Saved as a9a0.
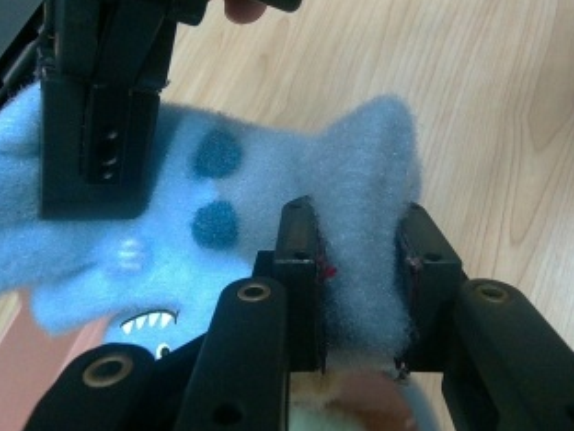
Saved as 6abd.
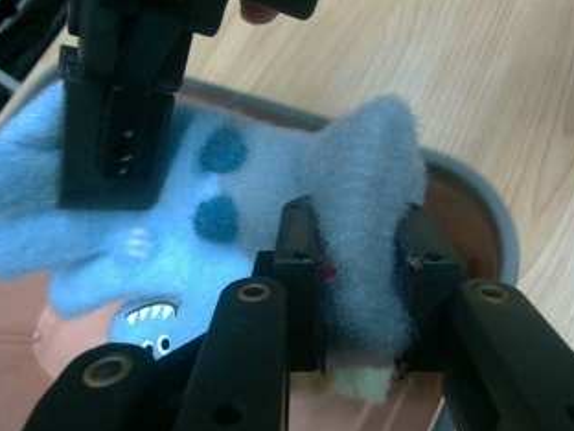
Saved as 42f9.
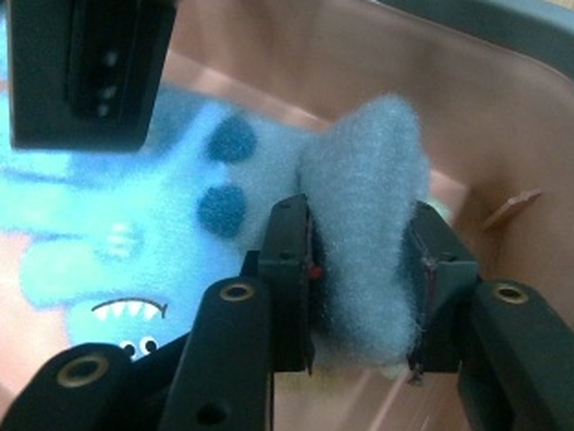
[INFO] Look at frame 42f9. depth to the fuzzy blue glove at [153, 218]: 9.9 cm
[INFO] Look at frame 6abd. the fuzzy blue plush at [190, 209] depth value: 12.4 cm
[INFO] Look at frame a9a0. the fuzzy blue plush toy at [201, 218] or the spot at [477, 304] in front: The spot at [477, 304]
